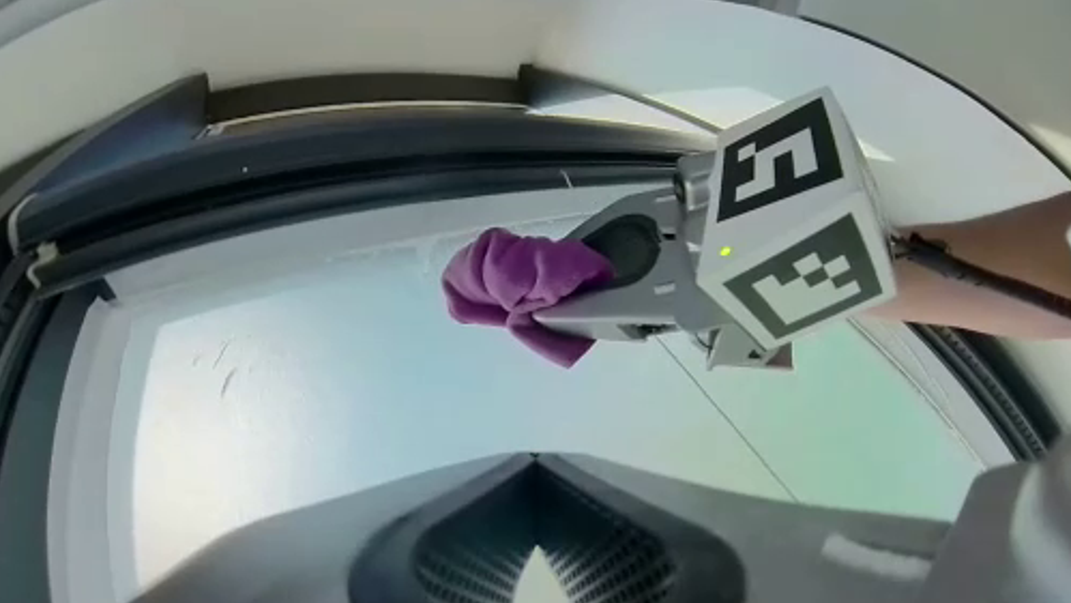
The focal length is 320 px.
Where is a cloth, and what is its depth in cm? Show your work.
Location: (516, 288)
Edges: (507, 332), (548, 239)
Span in the image = √((548 - 507)² + (332 - 239)²) = 102 px
True span ≈ 6.4 cm
Distance = focal length × true span / span in the image = 320 × 6.4 / 102 = 20.1 cm
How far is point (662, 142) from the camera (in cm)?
38.9
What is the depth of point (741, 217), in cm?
10.6
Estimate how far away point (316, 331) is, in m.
0.20
